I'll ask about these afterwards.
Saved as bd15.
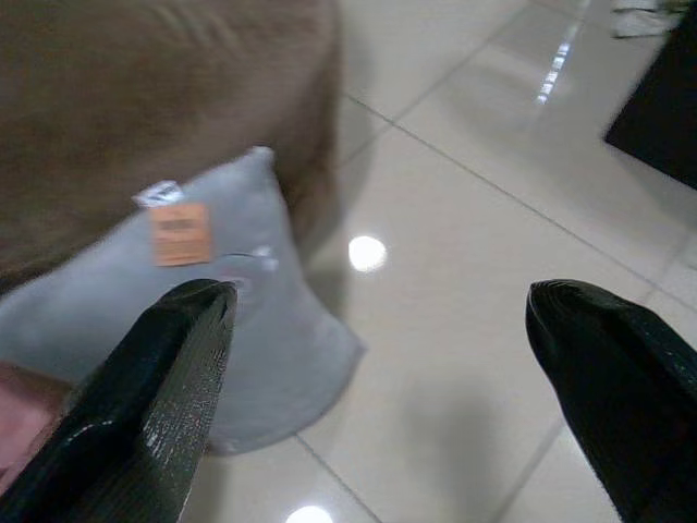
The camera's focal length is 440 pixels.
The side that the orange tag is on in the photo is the left.
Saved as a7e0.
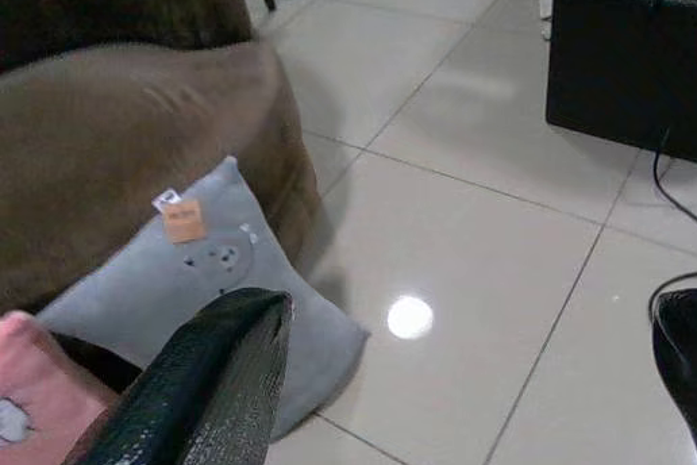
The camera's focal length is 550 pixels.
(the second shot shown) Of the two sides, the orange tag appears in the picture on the left.
